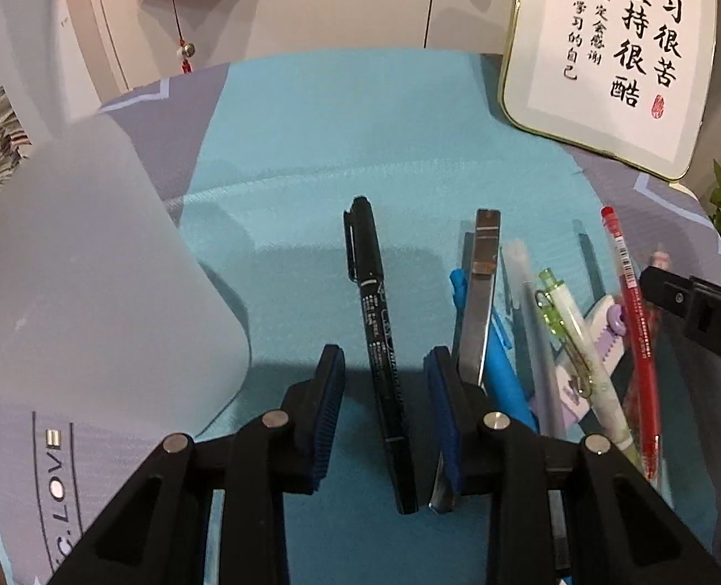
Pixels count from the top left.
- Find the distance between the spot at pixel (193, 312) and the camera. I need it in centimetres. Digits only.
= 8.5
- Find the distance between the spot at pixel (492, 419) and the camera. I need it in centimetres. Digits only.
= 7.5
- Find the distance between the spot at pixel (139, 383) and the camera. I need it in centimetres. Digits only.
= 7.1
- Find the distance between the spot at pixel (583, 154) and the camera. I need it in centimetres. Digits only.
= 19.5
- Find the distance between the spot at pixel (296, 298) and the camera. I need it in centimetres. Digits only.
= 14.4
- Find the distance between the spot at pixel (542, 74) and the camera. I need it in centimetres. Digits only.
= 17.3
